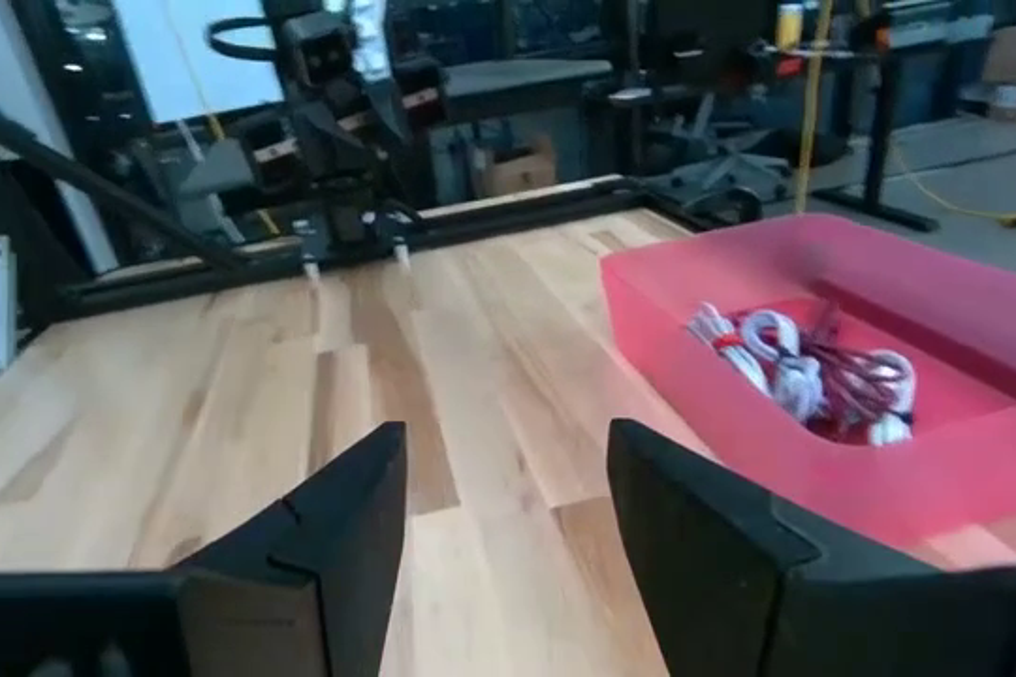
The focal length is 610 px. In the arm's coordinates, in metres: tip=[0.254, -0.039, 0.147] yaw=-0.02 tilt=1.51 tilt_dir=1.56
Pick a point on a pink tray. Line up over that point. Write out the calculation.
Pink tray: at (932, 307)
Spot straight below the gripper: below the picture
Error right in the picture: about 0.287 m
Error up in the picture: about 0.276 m
Picture right, in the arm's axes = (cos(yaw), sin(yaw)) = (cos(-0.02), sin(-0.02)) = (1.000, -0.020)
Picture up, in the arm's axes = (-sin(yaw), cos(yaw)) = (0.020, 1.000)
Move = error right * picture right + error up * picture up = 0.287 * (1.000, -0.020) + 0.276 * (0.020, 1.000) = (0.293, 0.270) m
Target = tip + move = (0.254, -0.039) + (0.293, 0.270) = (0.547, 0.231) m
Length of the move = sqrt(0.293^2 + 0.270^2) = 0.398 m
Lined up already (within 0.02 m)? 0.398 >= 0.02, so no
